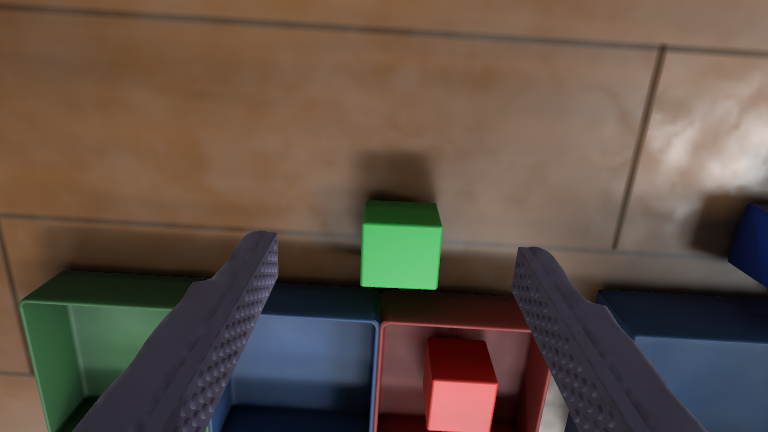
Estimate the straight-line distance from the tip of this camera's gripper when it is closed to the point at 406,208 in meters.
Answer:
0.159

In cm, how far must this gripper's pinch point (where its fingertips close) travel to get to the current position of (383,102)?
17.4

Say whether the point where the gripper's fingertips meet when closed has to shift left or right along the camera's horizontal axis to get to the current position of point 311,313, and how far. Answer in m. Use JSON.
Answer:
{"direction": "left", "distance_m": 0.053}

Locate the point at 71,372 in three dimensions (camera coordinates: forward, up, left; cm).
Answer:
(37.9, -12.2, 24.4)

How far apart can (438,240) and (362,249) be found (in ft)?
0.156

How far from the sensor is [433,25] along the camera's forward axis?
300mm

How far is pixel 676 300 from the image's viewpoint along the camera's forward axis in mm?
350

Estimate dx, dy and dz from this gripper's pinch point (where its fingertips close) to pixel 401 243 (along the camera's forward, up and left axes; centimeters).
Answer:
(13.4, -0.1, -0.7)

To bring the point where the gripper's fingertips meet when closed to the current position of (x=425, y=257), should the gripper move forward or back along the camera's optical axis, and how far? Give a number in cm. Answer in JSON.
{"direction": "forward", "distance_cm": 13.7}

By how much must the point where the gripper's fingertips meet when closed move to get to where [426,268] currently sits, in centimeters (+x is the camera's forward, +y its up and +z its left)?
(14.0, -1.8, -2.3)

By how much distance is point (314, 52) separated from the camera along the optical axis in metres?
0.306

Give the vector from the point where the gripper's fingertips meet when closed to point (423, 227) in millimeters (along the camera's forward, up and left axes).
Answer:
(130, 9, -20)

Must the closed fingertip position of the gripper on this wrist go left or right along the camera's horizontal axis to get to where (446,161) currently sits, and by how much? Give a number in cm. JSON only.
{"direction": "right", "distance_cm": 3.8}

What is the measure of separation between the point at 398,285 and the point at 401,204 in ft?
0.184

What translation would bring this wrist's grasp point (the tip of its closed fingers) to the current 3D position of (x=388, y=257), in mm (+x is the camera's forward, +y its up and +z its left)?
(138, -10, 1)

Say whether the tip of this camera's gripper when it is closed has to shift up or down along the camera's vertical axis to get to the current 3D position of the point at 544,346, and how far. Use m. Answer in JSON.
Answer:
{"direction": "down", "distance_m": 0.020}

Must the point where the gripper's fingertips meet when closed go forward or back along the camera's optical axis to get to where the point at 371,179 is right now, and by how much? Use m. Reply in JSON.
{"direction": "forward", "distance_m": 0.167}

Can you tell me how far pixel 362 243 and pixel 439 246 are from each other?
4.8 centimetres

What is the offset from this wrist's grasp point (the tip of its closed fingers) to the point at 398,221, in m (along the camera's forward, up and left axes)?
(0.134, 0.012, -0.005)

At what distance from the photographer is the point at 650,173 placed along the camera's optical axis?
330 millimetres
